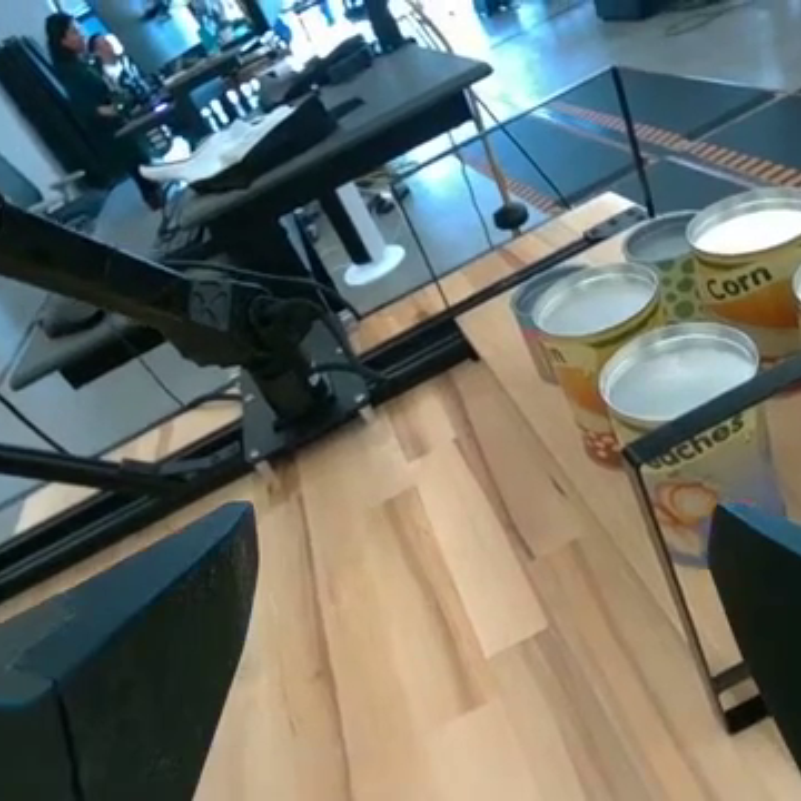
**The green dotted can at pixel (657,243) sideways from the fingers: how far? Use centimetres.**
15.0 centimetres right, roughly.

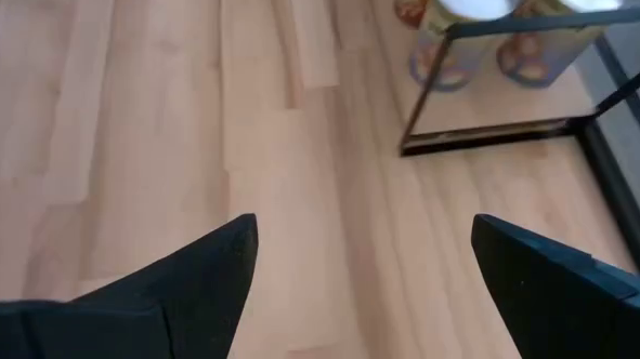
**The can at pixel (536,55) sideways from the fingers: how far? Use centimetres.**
17.6 centimetres right, roughly.

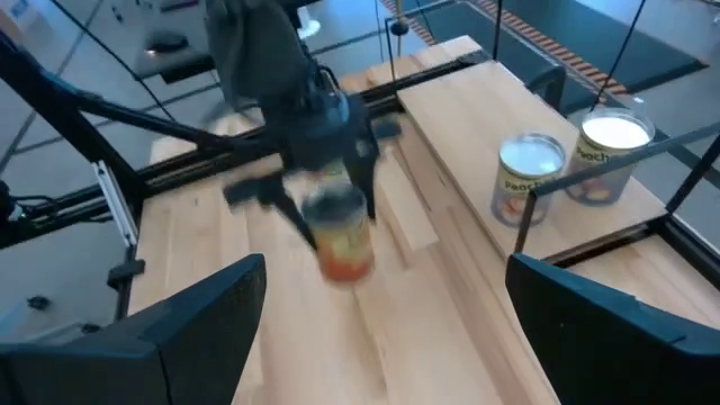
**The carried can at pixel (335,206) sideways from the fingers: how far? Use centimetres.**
3.1 centimetres left, roughly.

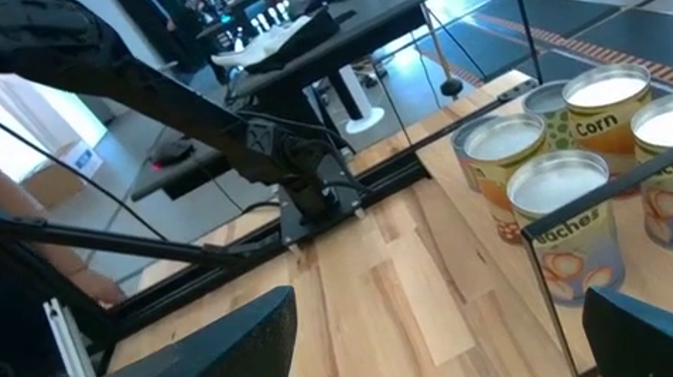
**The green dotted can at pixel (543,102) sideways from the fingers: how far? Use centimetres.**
13.9 centimetres right, roughly.

